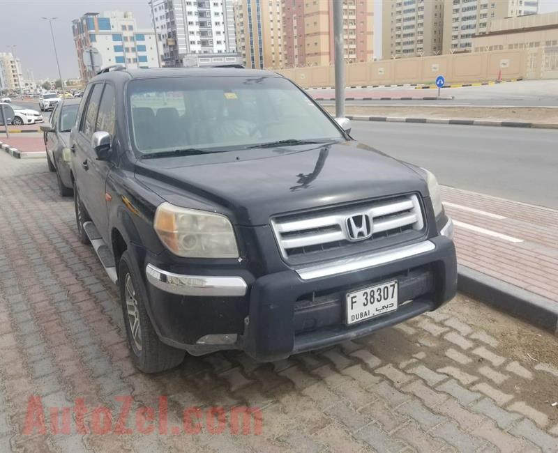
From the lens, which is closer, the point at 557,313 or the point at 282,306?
the point at 282,306

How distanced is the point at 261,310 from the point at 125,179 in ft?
4.43

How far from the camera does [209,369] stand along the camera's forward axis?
3.28m

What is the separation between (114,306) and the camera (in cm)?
427

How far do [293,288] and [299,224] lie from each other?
0.34 meters

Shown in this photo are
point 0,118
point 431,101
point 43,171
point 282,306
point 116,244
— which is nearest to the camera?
point 282,306

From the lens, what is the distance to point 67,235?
256 inches

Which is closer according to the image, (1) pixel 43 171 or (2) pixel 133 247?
(2) pixel 133 247

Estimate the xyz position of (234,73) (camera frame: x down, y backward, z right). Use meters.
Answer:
(-1.23, -4.14, -0.36)

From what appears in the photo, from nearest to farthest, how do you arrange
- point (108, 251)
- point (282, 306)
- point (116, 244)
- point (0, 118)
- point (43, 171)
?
1. point (282, 306)
2. point (116, 244)
3. point (108, 251)
4. point (43, 171)
5. point (0, 118)

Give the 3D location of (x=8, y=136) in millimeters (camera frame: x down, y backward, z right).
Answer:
(-3563, -20531, -10746)

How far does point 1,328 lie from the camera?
156 inches

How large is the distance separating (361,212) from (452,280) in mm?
757

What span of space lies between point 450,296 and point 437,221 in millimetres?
454

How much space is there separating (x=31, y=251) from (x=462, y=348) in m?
4.75

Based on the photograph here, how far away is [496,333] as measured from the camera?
3557 millimetres

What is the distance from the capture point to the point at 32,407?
294 cm

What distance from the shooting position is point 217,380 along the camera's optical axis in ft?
10.3

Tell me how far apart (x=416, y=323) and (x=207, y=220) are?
196cm

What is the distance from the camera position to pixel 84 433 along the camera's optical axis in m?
2.70

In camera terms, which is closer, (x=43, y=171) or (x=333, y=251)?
(x=333, y=251)

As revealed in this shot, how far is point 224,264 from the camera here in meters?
2.55

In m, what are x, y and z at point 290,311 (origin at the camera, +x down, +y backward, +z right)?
(0.41, -2.50, 0.06)
